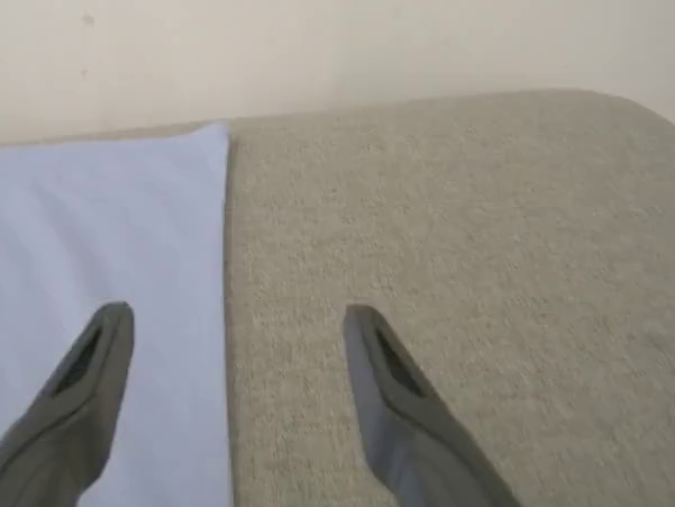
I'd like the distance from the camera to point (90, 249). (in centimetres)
Roughly 28.9 centimetres.
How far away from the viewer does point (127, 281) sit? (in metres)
Roughly 0.272 metres.
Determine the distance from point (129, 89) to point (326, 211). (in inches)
Roughly 11.4 inches.
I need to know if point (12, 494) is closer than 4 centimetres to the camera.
No.
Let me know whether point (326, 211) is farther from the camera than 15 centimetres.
Yes.
